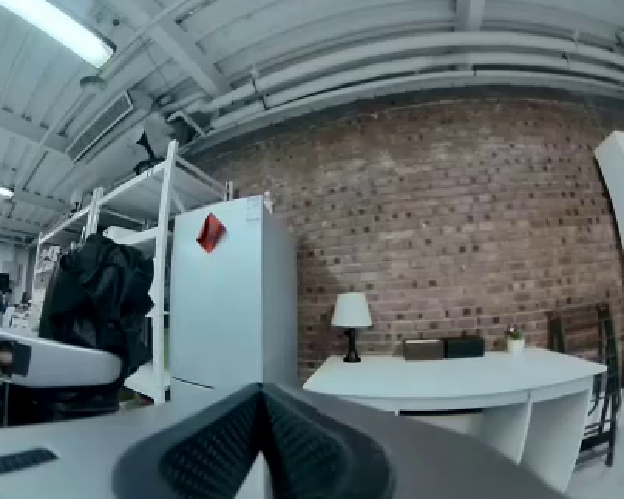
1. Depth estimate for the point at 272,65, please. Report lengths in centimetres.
165.0 cm
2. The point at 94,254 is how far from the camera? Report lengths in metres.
0.130 m
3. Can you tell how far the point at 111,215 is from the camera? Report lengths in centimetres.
152.1 cm
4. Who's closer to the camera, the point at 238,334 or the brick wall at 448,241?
The point at 238,334
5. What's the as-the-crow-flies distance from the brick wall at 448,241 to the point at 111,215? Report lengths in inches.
98.3 in
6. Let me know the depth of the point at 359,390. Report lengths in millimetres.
752 mm
